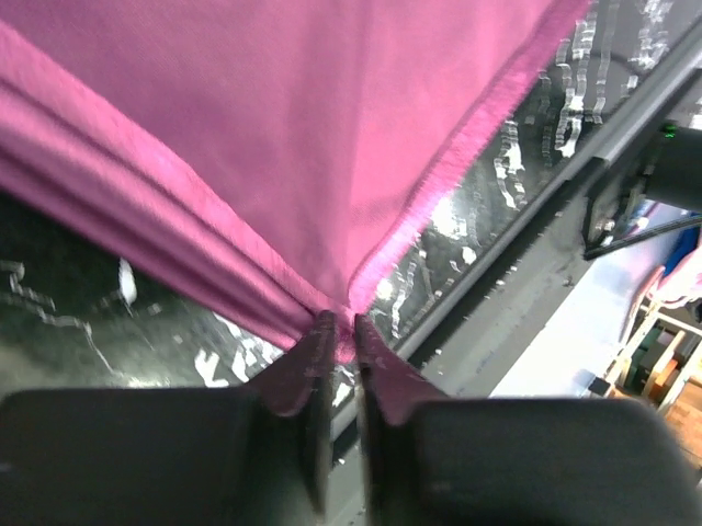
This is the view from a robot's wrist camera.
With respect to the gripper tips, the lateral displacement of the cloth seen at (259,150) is twenty-five millimetres to the left.
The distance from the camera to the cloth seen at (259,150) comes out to one hundred twenty-two millimetres.
